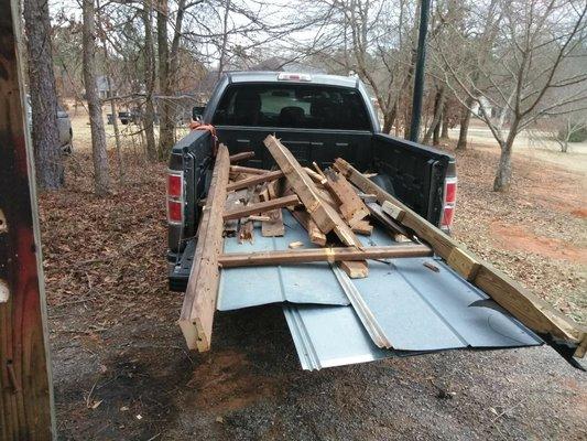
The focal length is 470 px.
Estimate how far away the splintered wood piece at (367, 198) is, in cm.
443.4
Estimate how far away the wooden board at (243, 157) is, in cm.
565.0
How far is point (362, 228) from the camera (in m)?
3.801
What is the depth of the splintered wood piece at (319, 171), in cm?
519.5
